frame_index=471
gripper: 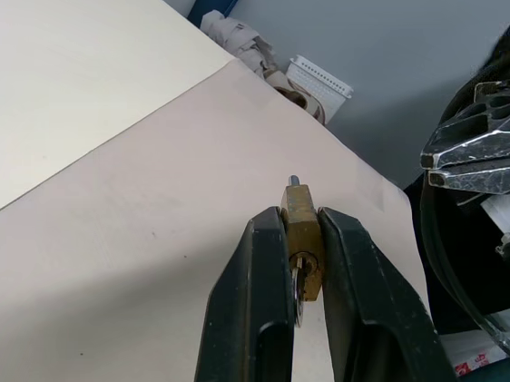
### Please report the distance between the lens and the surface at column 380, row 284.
6.7 centimetres

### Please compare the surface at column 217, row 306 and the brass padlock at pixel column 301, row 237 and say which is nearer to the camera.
The surface at column 217, row 306

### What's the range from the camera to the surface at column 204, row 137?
37.6 centimetres

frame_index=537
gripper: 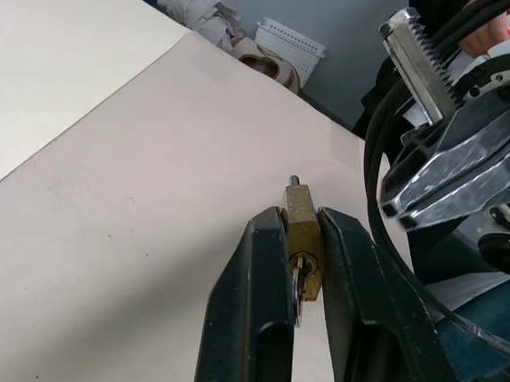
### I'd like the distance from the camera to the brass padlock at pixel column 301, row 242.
8.9 centimetres

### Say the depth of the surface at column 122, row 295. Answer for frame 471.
21.2 centimetres

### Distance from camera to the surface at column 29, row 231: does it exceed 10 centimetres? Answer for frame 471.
Yes

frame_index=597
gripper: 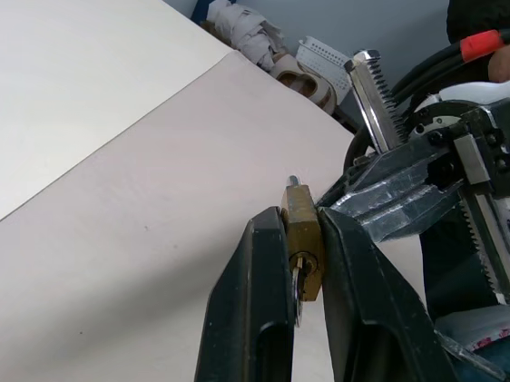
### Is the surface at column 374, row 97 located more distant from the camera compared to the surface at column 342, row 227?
Yes

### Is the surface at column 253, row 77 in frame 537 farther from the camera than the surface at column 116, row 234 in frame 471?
Yes

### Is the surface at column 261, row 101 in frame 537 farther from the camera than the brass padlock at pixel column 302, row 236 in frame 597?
Yes

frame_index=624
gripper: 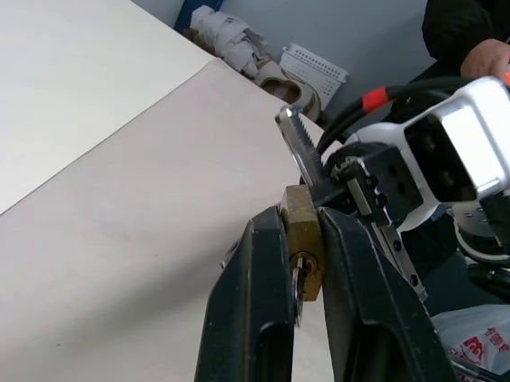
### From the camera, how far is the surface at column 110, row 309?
23.8 centimetres

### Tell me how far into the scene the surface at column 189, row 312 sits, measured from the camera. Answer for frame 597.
25.1 centimetres

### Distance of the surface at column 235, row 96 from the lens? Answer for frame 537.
46.7 centimetres

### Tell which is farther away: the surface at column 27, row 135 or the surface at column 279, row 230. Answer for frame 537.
The surface at column 27, row 135

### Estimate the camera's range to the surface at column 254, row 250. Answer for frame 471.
7.5 centimetres

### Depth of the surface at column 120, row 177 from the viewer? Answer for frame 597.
30.0 centimetres

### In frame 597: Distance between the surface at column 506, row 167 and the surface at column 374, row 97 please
5.6 centimetres

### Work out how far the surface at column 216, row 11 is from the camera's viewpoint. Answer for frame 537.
94.2 centimetres

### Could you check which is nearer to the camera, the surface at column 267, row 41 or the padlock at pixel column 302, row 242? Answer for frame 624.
The padlock at pixel column 302, row 242

